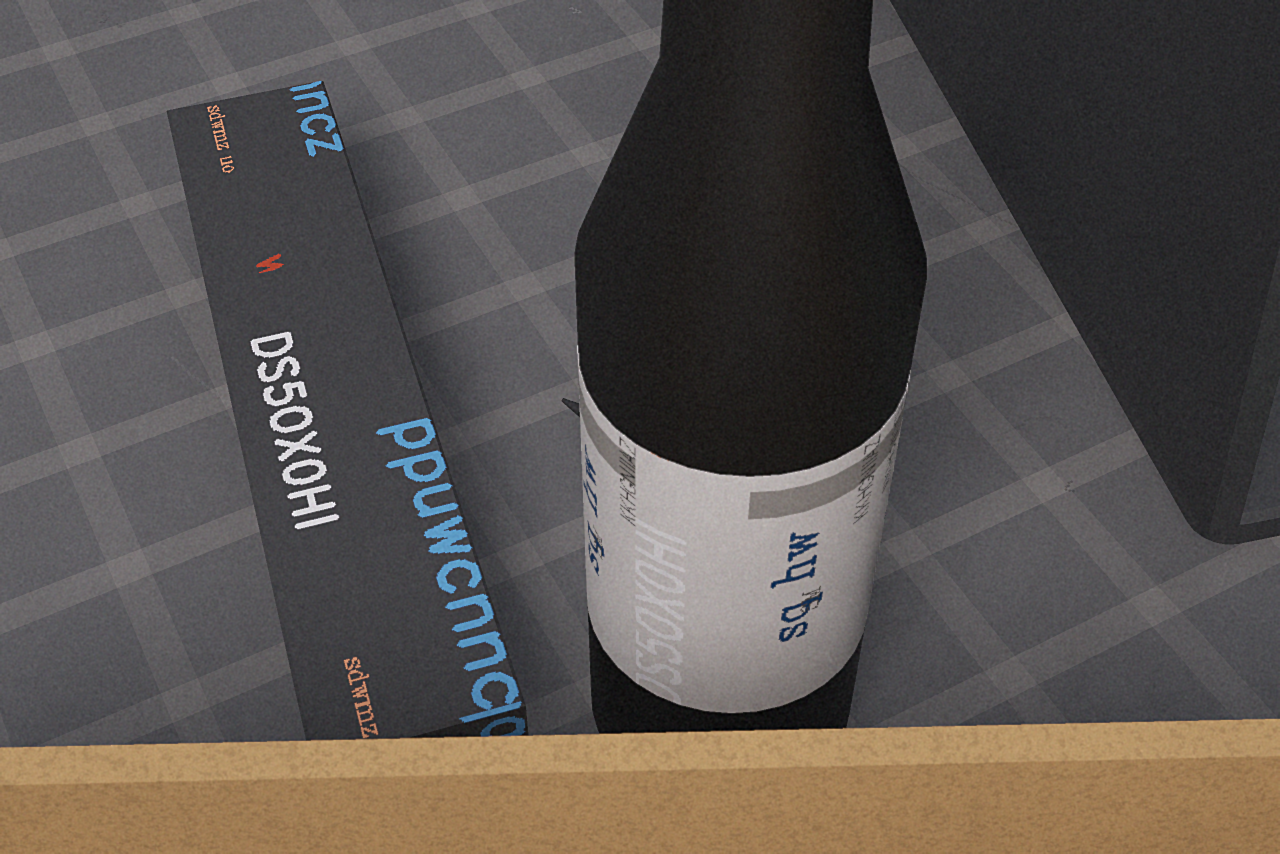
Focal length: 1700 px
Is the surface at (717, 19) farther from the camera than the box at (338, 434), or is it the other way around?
The box at (338, 434).
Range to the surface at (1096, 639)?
~403 mm.
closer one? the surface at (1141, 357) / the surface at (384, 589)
The surface at (384, 589).
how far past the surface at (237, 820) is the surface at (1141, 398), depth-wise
~181 mm.
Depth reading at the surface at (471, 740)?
~248 mm.
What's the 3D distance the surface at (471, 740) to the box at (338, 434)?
~160 mm.
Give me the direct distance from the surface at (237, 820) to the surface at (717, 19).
~136 mm.
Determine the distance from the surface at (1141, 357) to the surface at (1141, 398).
~13 mm.
